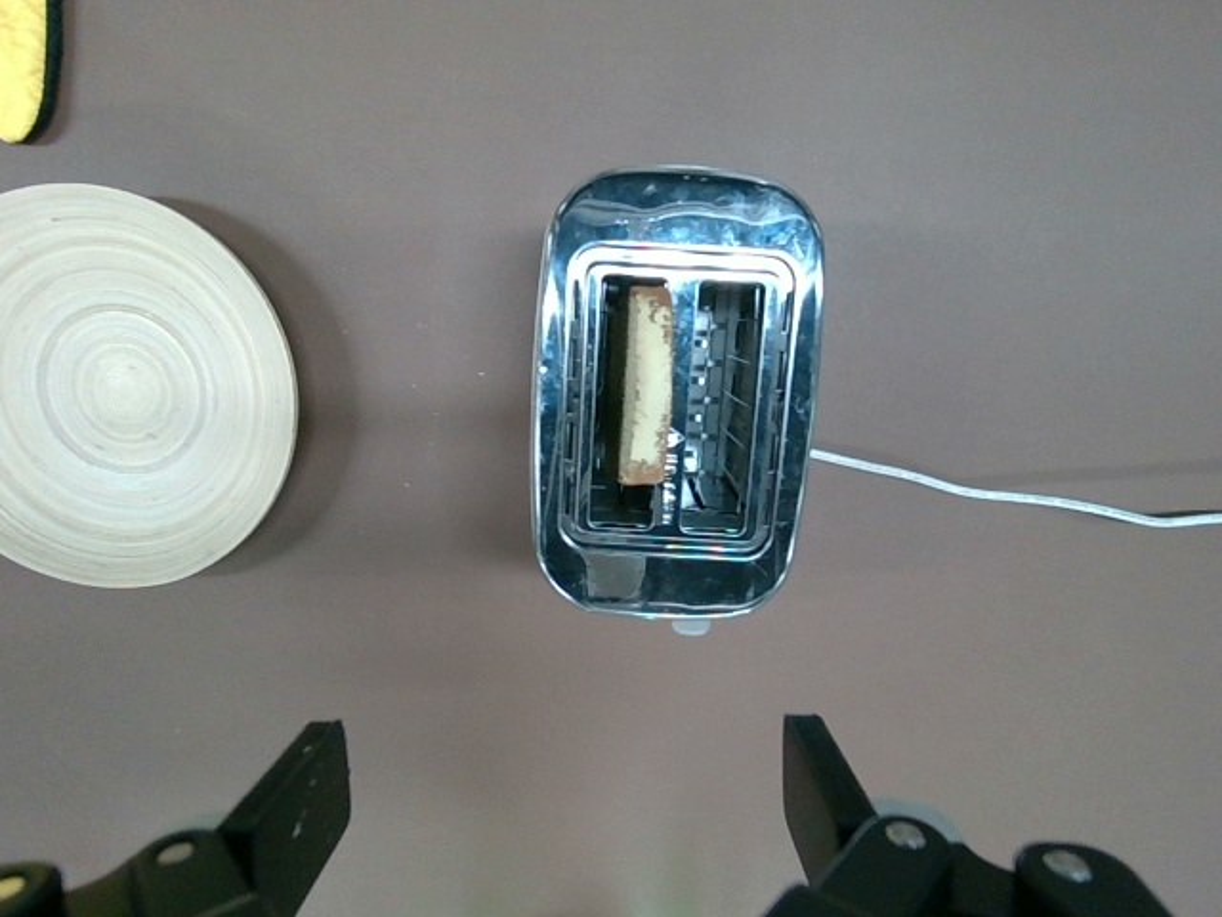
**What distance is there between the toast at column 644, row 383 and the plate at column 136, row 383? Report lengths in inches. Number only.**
17.5

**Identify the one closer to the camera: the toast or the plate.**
toast

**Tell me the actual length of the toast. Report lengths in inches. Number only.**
4.0

